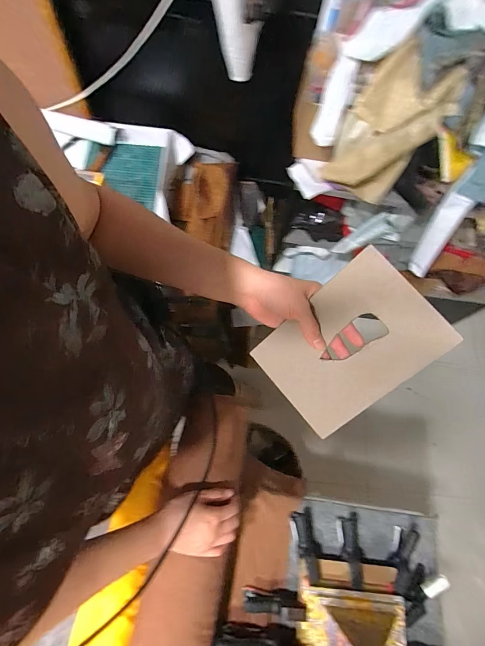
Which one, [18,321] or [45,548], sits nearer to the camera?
[18,321]

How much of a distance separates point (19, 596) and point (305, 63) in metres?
1.027

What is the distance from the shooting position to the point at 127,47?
2.925 feet

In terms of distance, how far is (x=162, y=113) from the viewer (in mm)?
1071

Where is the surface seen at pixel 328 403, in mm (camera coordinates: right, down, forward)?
(106, 100, 393)

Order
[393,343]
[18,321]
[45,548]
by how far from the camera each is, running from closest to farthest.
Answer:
[18,321] → [45,548] → [393,343]

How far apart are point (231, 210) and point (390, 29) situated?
1.927 feet

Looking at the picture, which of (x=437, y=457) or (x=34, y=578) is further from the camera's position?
(x=437, y=457)

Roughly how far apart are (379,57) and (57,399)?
36.02 inches

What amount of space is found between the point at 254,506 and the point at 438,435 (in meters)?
1.177

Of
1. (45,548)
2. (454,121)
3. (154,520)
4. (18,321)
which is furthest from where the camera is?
(454,121)

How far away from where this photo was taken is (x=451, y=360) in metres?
1.530

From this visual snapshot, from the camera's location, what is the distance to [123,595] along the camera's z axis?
0.541m

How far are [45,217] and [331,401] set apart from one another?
0.347 meters

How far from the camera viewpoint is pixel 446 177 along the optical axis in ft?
2.742

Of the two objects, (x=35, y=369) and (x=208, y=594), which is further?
(x=208, y=594)

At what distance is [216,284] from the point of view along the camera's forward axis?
14.91 inches

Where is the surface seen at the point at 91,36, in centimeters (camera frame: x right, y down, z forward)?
(-41.4, -78.5, 87.1)

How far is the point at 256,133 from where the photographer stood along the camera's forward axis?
1.073 meters

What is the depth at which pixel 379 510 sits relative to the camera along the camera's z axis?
0.650 metres

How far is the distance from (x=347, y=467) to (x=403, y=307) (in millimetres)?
1194

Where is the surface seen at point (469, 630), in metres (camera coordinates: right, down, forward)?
(0.920, 1.250, 1.292)

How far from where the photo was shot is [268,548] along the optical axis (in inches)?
24.37
